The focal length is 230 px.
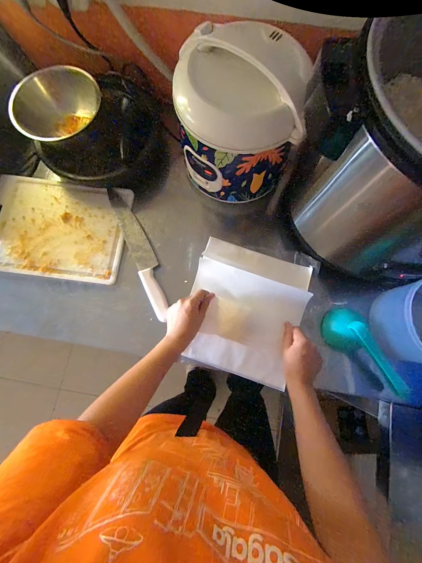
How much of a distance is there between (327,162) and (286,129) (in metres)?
0.090

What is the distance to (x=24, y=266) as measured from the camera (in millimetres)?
533

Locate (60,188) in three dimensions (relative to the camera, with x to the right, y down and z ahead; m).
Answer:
(-0.370, -0.229, 0.577)

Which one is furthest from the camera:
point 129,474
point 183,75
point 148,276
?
point 148,276

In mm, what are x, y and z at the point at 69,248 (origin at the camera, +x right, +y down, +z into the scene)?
(-333, -78, 551)

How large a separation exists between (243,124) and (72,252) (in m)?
0.456

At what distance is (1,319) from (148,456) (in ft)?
1.825

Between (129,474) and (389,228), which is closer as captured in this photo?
(129,474)

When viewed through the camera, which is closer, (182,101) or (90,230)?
(182,101)

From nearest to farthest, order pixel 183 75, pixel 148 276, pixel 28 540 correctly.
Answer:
1. pixel 28 540
2. pixel 183 75
3. pixel 148 276

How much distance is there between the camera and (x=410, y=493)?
19.96 inches

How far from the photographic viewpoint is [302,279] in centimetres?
53.1

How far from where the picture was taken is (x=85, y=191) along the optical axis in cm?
57.4

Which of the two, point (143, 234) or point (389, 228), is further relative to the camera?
point (143, 234)

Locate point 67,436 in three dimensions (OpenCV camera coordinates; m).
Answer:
(-0.175, 0.188, 0.285)

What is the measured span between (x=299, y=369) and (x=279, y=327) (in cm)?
9.4

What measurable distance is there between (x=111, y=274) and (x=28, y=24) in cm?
51.2

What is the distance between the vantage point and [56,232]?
0.554 metres

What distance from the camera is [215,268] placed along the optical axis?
1.711 feet

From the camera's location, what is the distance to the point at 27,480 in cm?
21.9

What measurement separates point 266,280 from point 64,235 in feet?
1.577

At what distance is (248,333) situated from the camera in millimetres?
495

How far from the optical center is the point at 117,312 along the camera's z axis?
0.552 m
